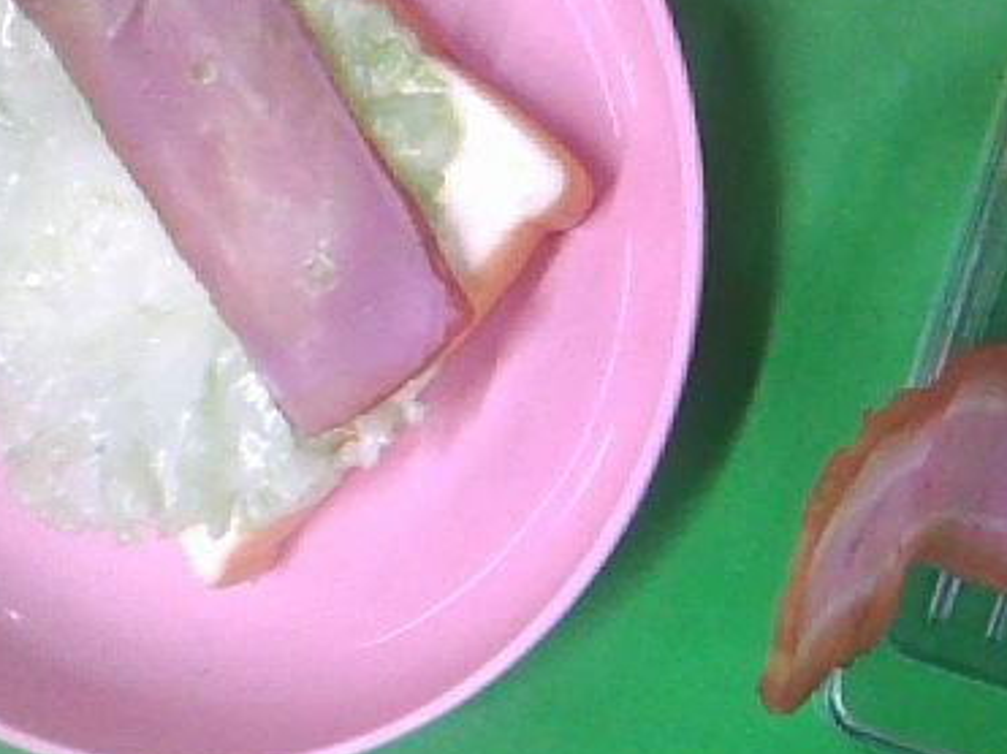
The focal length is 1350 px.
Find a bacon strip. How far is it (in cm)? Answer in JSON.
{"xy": [196, 66], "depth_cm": 25.3}
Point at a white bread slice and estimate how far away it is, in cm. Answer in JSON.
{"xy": [514, 188], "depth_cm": 25.1}
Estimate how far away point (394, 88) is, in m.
0.250
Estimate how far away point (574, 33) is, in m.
0.265
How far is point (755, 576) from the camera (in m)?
0.275
